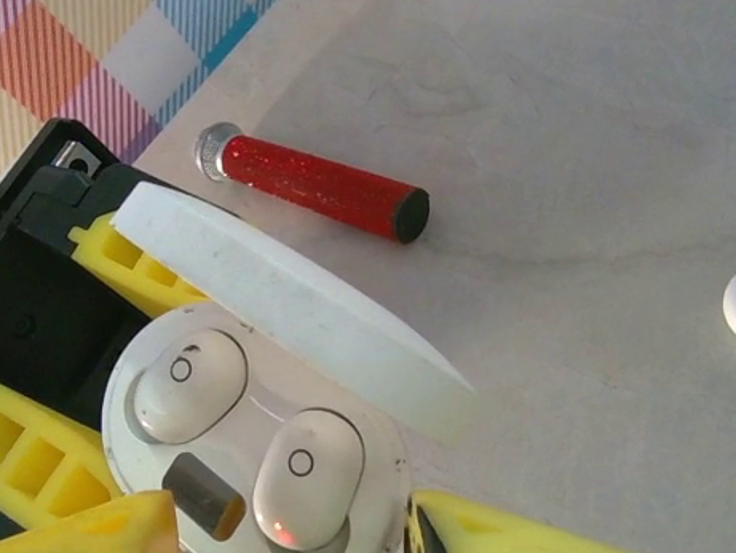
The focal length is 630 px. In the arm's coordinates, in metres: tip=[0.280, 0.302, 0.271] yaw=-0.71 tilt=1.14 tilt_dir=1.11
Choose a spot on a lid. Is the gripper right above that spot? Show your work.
Lid: pixel (288, 301)
Spot straight below the gripper: (289, 523)
Offset right in the picture: about 0.015 m
Offset up in the picture: about 0.017 m
Picture right, in the arm's axes = (cos(yaw), sin(yaw)) = (cos(-0.71), sin(-0.71)) = (0.758, -0.652)
Picture up, in the arm's axes = (-sin(yaw), cos(yaw)) = (0.652, 0.758)
Move = offset right * picture right + offset up * picture up = 0.015 * (0.758, -0.652) + 0.017 * (0.652, 0.758) = (0.022, 0.003) m
Target = tip + move = (0.280, 0.302) + (0.022, 0.003) = (0.302, 0.305) m
Length of the move = sqrt(0.022^2 + 0.003^2) = 0.022 m
Lined up (within 0.02 m)? 0.022 >= 0.02, so no
